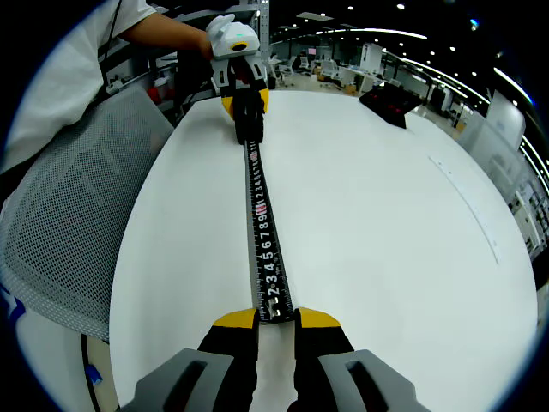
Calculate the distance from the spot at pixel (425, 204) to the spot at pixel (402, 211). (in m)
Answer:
Straight line: 0.061 metres.
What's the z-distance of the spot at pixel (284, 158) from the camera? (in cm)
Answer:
Depth: 24.6 centimetres.
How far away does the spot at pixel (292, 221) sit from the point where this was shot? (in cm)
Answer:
Roughly 18.1 centimetres.
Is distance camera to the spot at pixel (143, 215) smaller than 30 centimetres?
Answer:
yes
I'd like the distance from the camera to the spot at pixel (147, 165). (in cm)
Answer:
Depth: 26.4 centimetres.
